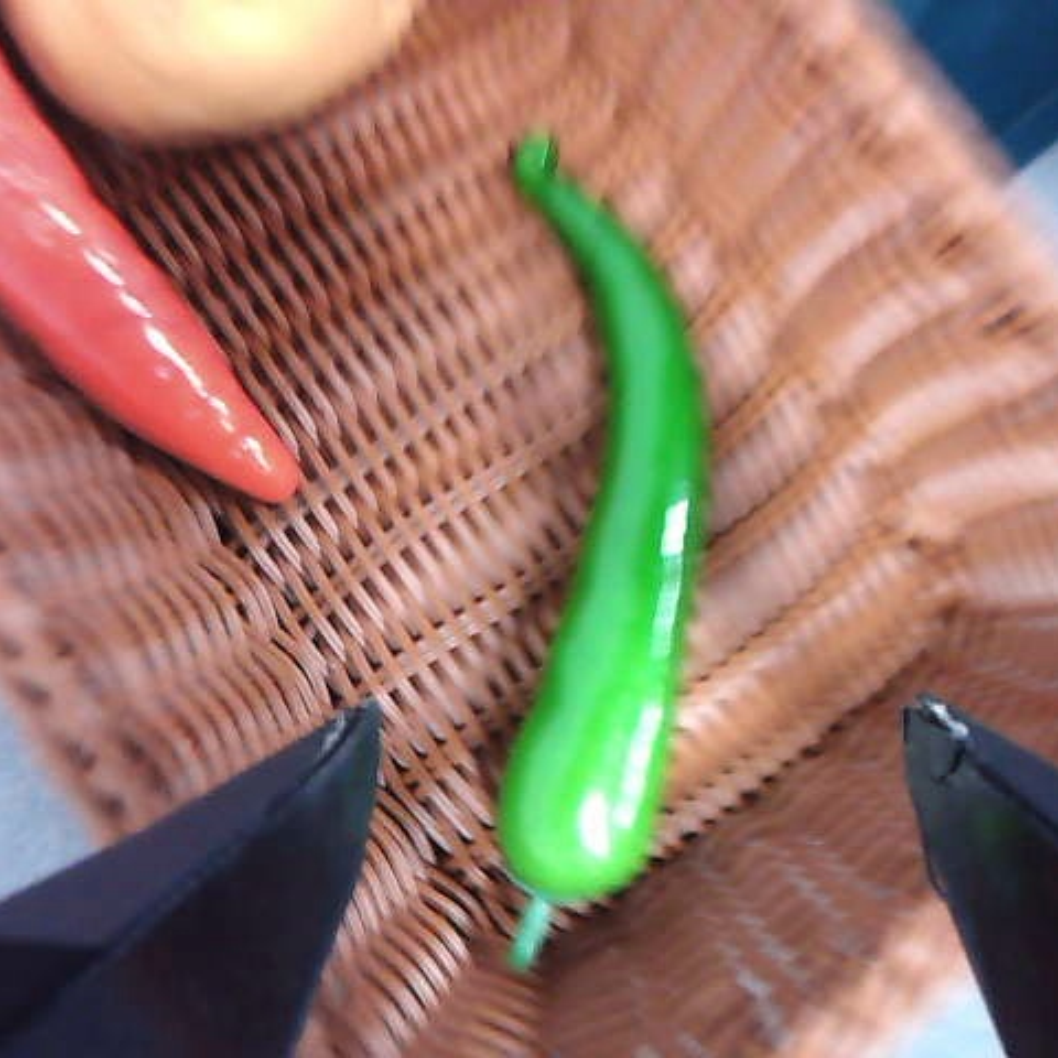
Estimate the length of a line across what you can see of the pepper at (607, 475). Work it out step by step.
True span: about 15.0 cm
Edge pixels: (596, 900), (614, 212)
Span in pixels = sqrt((614 - 596)^2 + (900 - 212)^2) = 688 px
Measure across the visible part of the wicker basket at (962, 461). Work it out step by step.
True span: about 19.7 cm
Edge pixels: (103, 838), (1004, 202)
Span in pixels = sqrt((1004 - 103)^2 + (838 - 202)^2) = 1103 px
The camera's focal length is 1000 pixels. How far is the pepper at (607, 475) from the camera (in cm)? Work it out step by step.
Distance = focal length * true span / span in pixels = 1000 * 15.0 / 688 = 21.8 cm
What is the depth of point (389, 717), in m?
0.222
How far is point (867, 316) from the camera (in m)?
0.218
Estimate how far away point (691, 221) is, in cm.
24.1
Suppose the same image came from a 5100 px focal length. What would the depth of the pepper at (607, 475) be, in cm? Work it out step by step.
Distance = focal length * true span / span in pixels = 5100 * 15.0 / 688 = 111.2 cm
